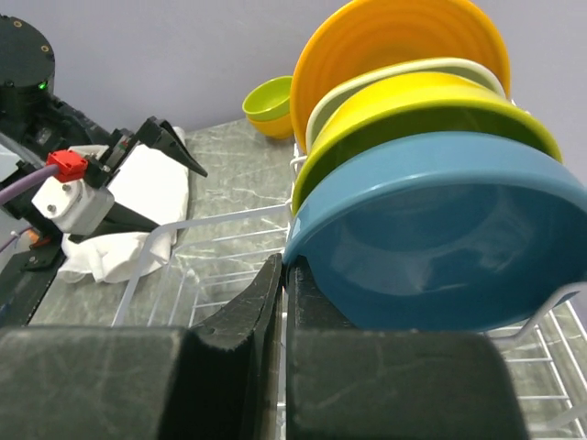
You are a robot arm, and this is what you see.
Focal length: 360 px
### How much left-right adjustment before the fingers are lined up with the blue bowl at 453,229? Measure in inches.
About 3.1 in right, I think.

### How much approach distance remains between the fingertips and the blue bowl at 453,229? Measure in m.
0.025 m ahead.

